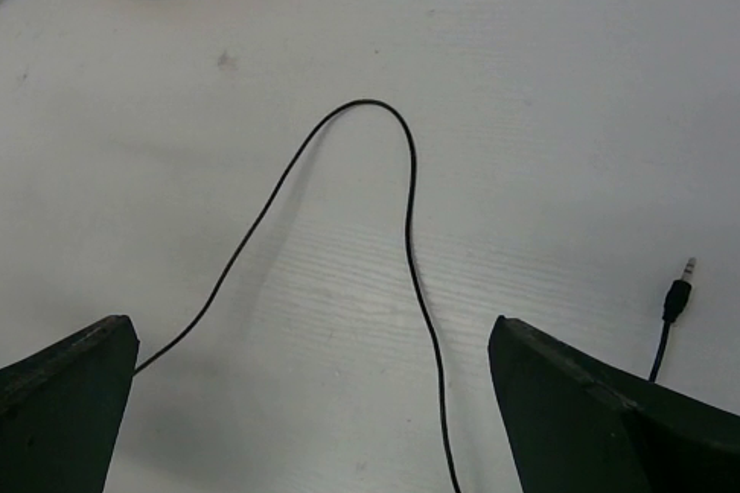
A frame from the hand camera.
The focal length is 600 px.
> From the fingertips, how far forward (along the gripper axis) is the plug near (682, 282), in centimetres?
Roughly 8.6 cm
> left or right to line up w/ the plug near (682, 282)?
Right
